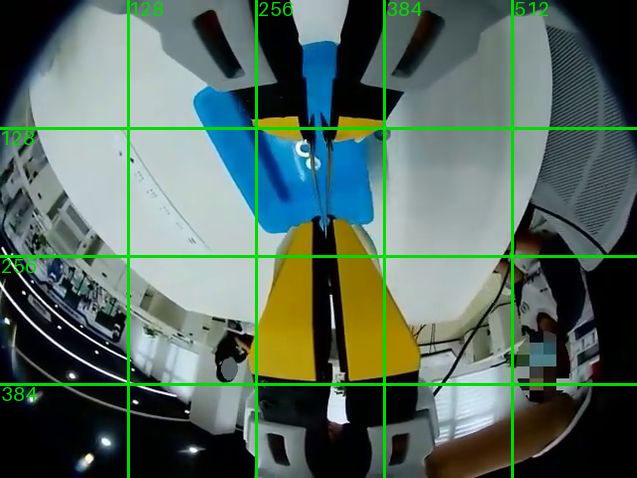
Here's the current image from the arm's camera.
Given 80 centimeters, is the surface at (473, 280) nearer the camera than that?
yes
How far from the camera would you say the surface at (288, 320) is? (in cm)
5.6 centimeters
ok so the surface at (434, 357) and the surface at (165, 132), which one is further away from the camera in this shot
the surface at (434, 357)
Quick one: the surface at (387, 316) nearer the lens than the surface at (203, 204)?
yes
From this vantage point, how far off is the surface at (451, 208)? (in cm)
23.4 centimeters
